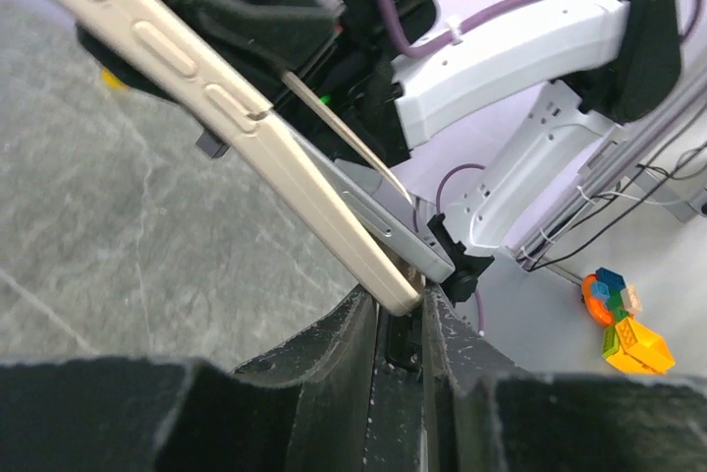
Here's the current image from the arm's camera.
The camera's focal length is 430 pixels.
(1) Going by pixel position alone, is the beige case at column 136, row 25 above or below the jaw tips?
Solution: above
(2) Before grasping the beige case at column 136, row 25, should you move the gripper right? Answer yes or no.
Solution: no
